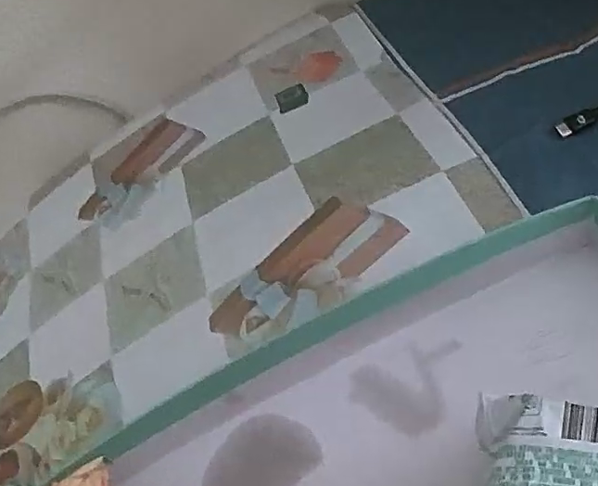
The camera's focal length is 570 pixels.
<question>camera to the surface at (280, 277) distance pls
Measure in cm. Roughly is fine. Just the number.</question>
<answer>28</answer>
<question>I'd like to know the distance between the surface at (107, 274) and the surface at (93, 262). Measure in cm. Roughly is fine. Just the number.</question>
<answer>2</answer>
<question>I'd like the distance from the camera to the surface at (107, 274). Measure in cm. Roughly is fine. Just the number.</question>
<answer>34</answer>
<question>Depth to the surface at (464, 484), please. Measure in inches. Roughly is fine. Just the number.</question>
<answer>7</answer>
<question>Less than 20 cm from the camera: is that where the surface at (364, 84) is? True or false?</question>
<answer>false</answer>
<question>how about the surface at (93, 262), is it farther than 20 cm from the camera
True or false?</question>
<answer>true</answer>
